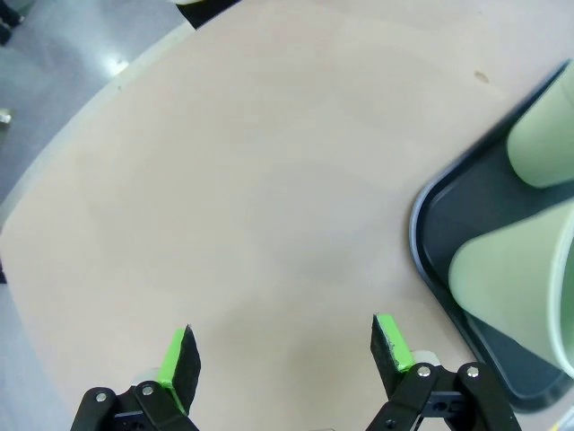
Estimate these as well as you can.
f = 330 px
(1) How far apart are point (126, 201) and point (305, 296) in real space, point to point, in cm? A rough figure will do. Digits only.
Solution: 20
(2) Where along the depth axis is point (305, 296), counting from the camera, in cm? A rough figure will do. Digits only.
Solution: 26
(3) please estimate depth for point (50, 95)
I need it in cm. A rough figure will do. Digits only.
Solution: 138
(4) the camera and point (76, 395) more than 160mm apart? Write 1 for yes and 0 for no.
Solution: 1
